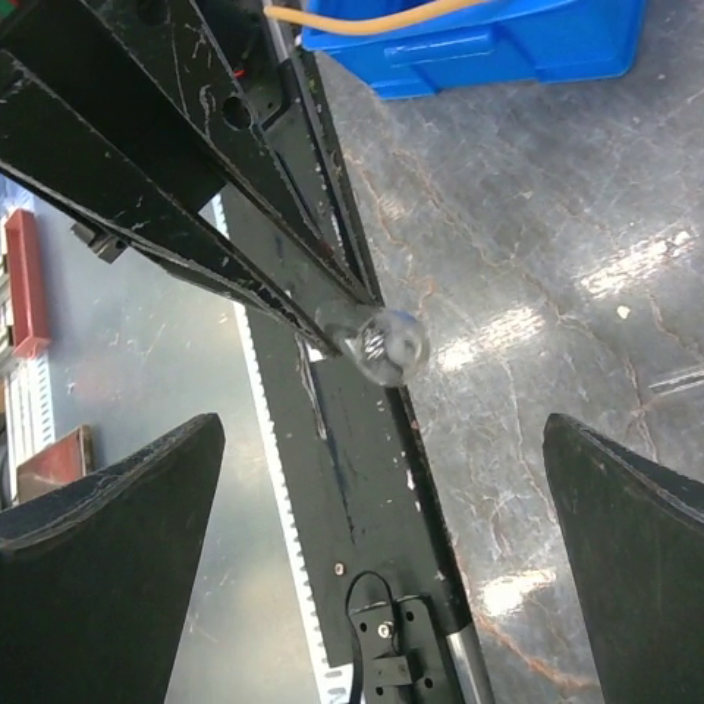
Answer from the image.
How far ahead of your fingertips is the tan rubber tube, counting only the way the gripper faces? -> 27.9 cm ahead.
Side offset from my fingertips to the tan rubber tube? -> About 1.6 cm to the left, I think.
